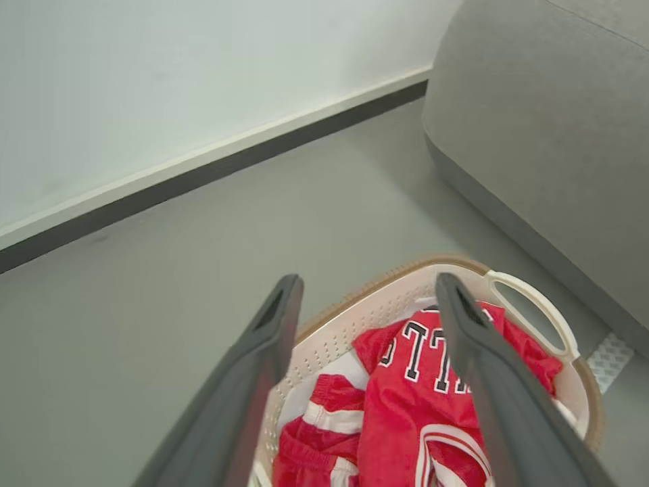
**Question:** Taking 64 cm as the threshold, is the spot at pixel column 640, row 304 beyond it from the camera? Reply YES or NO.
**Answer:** NO

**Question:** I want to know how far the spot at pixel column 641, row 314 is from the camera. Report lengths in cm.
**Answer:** ~32.9 cm

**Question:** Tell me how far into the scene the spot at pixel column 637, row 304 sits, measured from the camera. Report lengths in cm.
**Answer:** ~32.8 cm

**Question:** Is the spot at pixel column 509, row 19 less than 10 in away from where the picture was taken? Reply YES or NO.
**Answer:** NO

